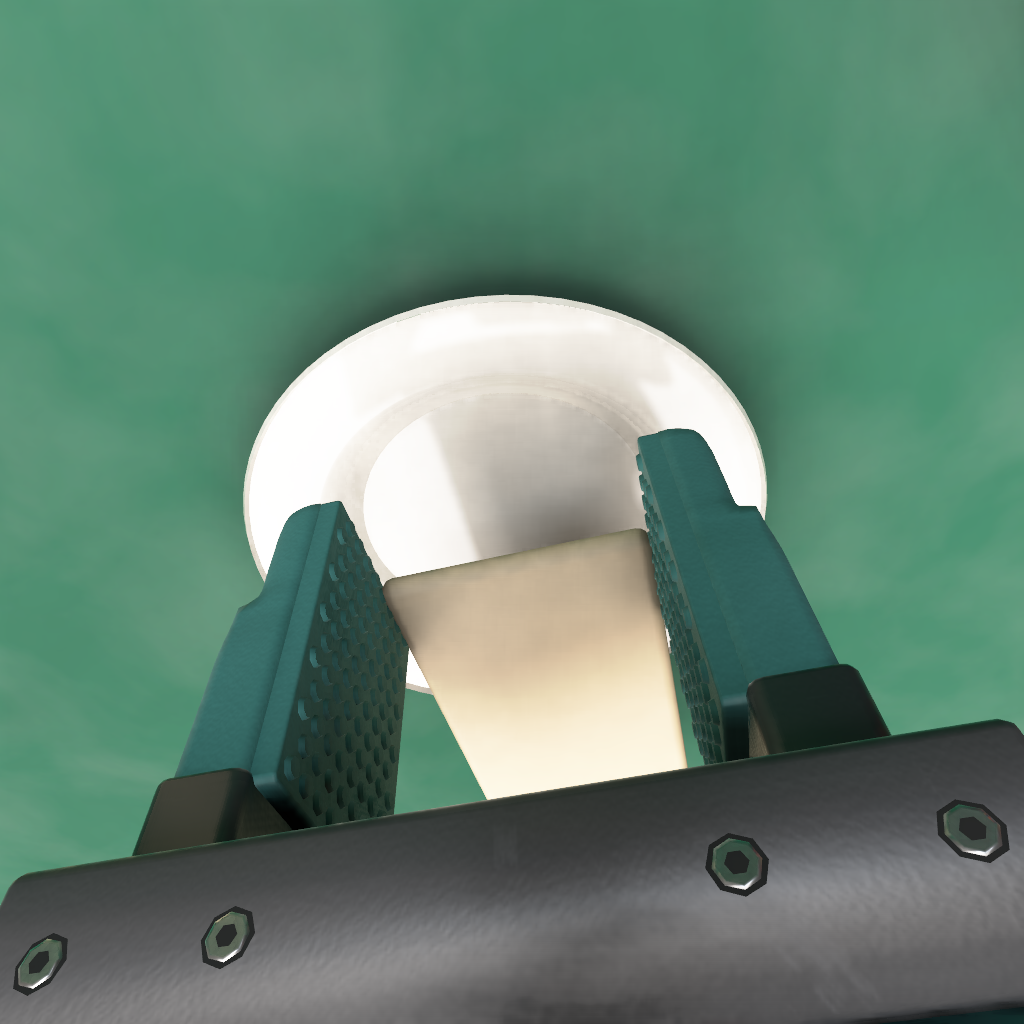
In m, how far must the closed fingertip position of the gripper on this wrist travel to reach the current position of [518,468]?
0.040

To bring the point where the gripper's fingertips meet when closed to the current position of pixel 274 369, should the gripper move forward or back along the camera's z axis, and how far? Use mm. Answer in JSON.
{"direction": "forward", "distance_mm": 24}

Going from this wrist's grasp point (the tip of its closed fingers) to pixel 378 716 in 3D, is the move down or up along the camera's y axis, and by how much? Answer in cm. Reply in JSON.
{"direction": "down", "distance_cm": 2.7}

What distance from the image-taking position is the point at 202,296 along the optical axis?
14.4 cm

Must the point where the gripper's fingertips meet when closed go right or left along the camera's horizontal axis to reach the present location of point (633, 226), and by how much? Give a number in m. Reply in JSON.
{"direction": "right", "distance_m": 0.024}

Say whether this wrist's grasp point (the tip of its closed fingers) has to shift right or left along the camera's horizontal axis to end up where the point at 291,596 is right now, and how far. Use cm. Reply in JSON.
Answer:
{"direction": "left", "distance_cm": 3.2}

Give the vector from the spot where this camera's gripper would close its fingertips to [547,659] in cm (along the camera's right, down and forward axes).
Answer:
(0.7, 2.3, 1.3)

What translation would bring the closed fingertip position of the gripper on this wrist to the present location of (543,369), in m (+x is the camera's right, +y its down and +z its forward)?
(0.006, -0.035, 0.011)

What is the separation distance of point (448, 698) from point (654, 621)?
0.046 meters

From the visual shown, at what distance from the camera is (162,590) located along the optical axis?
0.640 ft

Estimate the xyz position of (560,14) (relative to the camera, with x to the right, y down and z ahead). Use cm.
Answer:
(0.8, -8.1, 11.7)

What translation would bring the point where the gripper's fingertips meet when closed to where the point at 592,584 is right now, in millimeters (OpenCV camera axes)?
(15, 6, 0)

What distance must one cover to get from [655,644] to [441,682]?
0.044m

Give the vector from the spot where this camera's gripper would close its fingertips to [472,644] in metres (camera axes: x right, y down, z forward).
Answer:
(-0.007, 0.019, 0.009)

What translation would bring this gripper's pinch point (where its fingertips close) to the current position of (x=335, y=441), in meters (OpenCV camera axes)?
(-0.037, -0.022, 0.020)

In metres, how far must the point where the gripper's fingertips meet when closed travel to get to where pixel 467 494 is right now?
0.043

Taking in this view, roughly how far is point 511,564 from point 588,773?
70 mm

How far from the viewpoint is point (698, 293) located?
147 millimetres

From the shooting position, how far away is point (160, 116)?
0.407 feet

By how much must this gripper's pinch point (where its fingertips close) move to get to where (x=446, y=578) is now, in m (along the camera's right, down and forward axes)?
(-0.012, 0.005, -0.001)
